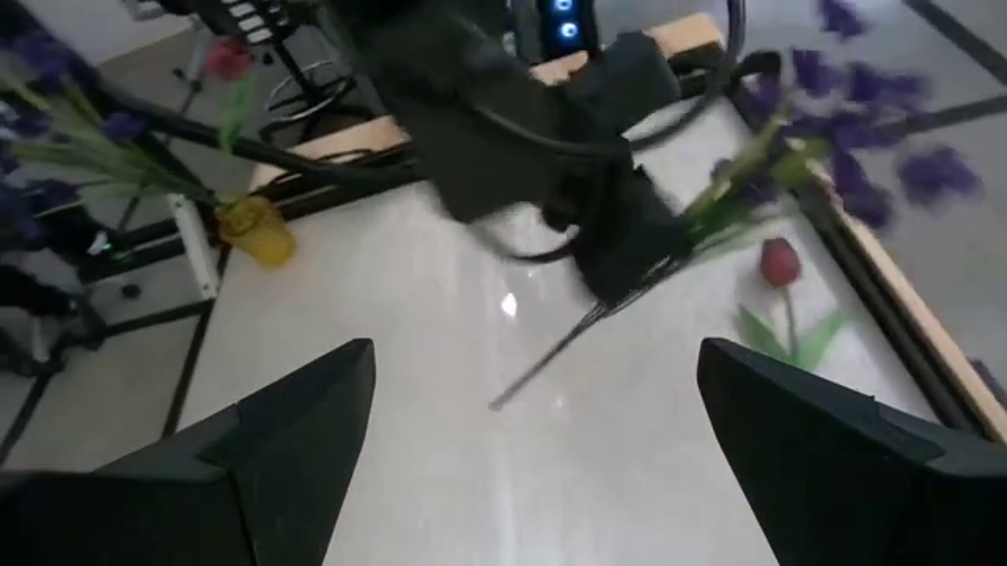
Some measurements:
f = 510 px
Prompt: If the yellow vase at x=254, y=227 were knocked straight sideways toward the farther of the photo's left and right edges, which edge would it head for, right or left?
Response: right

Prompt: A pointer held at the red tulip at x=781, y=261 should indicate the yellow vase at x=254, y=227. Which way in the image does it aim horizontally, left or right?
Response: left

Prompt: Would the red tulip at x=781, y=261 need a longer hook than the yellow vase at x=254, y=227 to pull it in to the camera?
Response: no

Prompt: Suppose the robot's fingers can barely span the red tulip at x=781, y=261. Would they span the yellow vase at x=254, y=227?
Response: no

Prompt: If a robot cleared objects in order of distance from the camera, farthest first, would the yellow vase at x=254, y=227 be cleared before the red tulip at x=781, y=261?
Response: yes

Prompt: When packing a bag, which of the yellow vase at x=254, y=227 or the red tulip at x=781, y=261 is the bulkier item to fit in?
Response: the yellow vase

